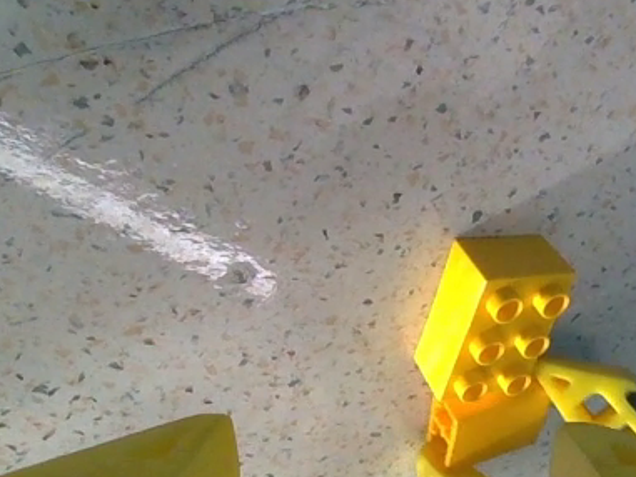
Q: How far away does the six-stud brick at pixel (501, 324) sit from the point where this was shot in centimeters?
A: Around 18.4cm.
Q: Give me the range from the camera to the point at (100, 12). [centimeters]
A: Close to 12.3cm.
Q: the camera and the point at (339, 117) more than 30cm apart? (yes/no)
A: No.
